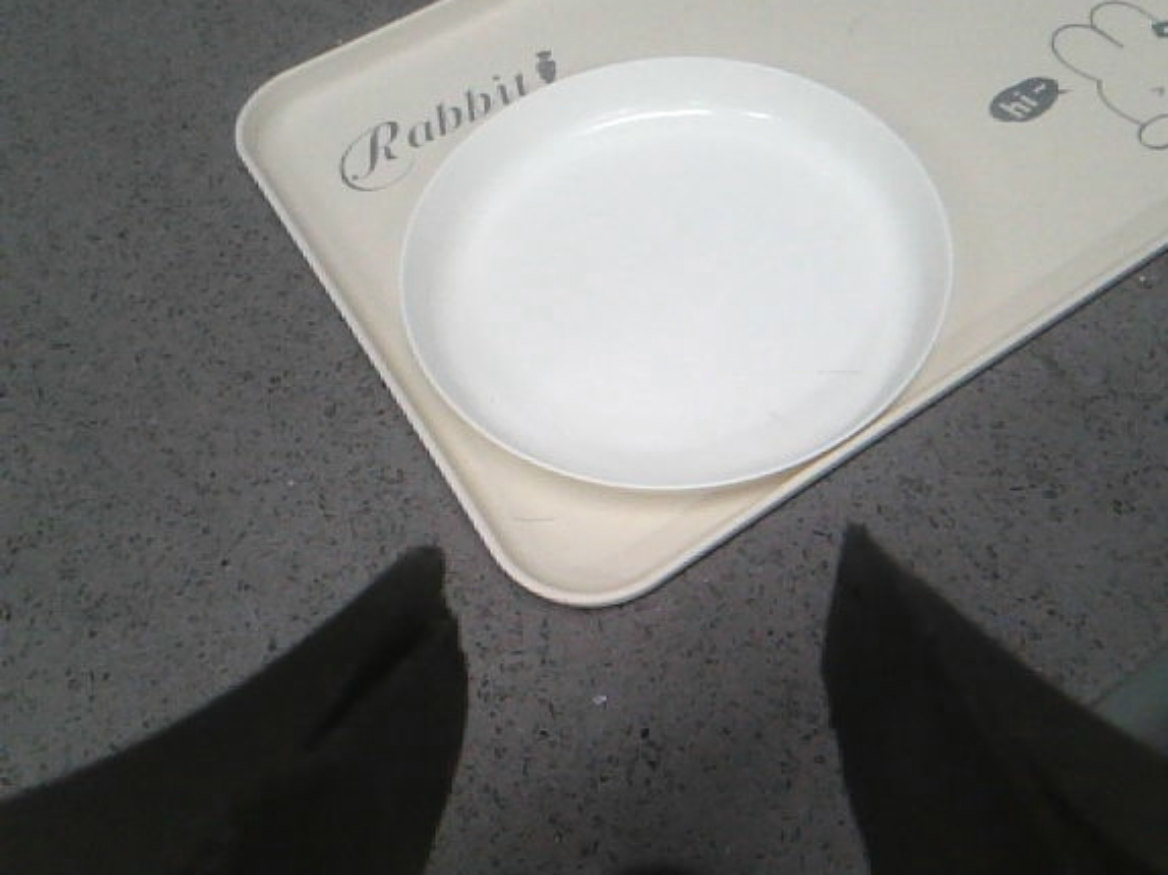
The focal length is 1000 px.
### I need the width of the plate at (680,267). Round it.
18 cm

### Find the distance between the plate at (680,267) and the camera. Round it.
35 cm

